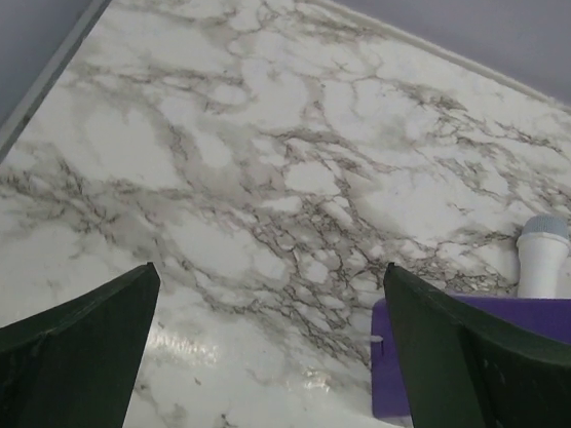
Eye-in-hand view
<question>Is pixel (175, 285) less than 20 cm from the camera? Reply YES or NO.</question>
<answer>NO.</answer>
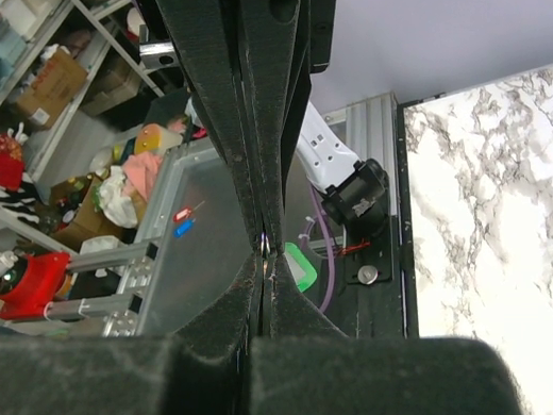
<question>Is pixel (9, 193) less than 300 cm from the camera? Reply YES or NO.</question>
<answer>YES.</answer>
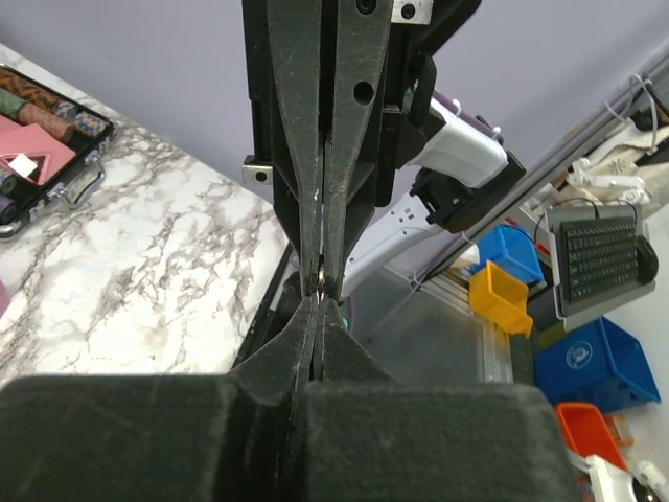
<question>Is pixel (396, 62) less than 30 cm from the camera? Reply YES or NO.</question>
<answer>YES.</answer>
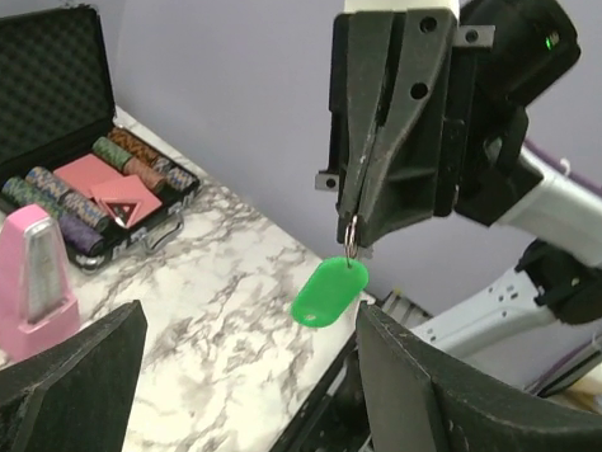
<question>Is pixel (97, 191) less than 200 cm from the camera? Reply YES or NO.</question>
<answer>YES.</answer>
